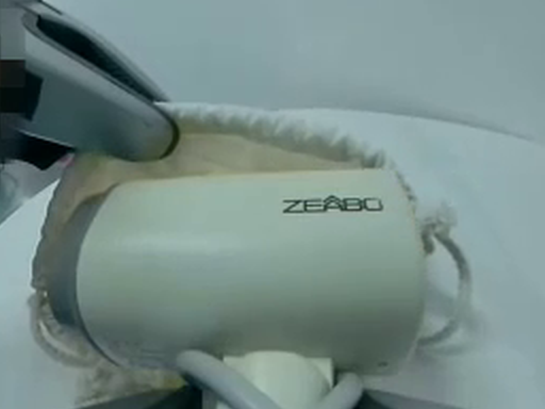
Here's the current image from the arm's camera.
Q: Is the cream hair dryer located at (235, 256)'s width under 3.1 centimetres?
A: no
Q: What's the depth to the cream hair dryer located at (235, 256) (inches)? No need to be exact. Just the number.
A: 3
